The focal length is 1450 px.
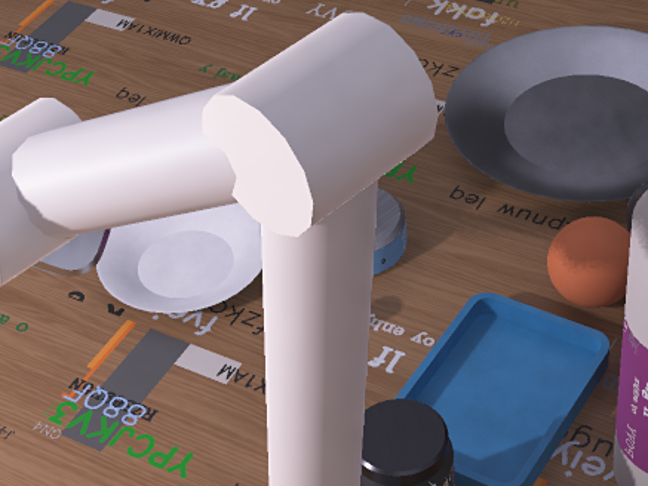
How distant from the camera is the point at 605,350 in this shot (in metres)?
1.071

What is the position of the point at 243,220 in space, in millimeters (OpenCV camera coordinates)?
(-68, -19, 1220)

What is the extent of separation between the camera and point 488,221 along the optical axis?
3.983 feet

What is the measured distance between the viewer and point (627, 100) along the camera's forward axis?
1308 millimetres

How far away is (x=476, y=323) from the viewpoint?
3.694 feet

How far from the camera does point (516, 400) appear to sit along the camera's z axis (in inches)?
41.96

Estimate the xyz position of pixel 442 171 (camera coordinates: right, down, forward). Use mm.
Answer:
(103, -63, 1266)

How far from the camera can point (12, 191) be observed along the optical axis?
0.644 metres

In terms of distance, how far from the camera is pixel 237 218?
1223 millimetres

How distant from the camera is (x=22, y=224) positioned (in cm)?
64.7

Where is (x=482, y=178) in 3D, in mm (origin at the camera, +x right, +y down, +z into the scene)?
(137, -56, 1254)

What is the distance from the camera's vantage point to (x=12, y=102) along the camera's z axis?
4.585ft
